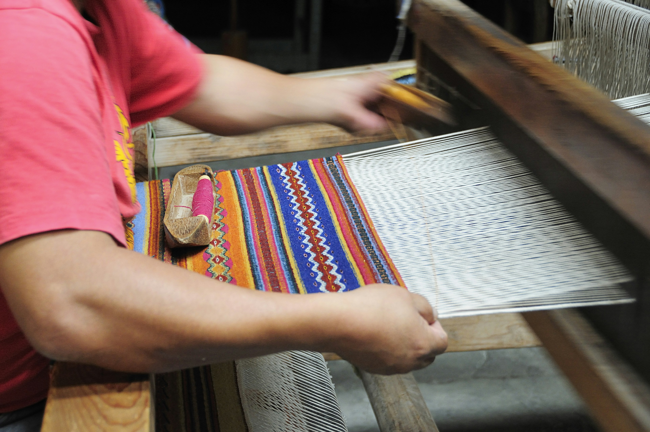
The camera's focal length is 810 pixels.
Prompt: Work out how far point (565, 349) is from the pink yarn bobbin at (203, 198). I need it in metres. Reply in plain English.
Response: 0.61m

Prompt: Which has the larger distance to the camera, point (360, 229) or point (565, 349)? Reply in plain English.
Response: It would be point (360, 229).

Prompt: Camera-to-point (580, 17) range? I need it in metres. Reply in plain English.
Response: Roughly 1.69m from the viewpoint.

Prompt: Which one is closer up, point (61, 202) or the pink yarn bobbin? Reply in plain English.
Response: Point (61, 202).

